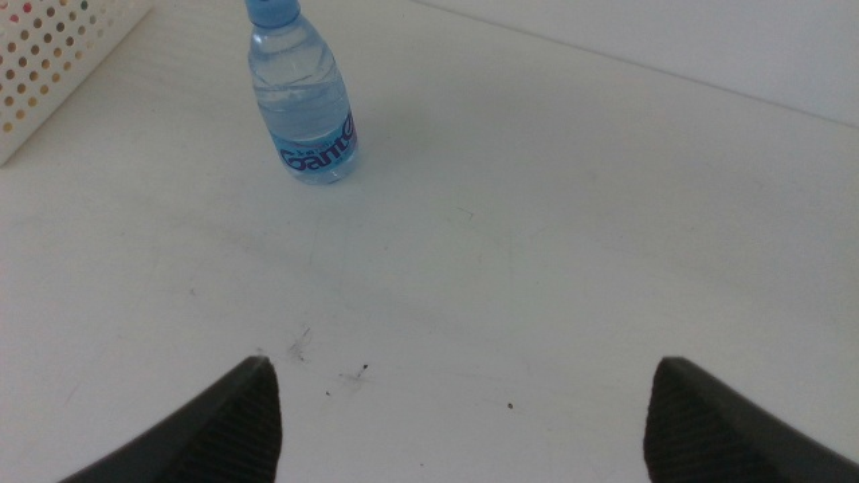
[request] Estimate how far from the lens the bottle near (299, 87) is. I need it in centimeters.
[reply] About 41.4 cm
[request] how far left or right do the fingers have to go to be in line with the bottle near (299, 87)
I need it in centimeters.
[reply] Left by 9.5 cm
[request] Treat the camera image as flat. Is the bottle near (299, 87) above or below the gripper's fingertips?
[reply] Above
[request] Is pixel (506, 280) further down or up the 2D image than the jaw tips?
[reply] Up
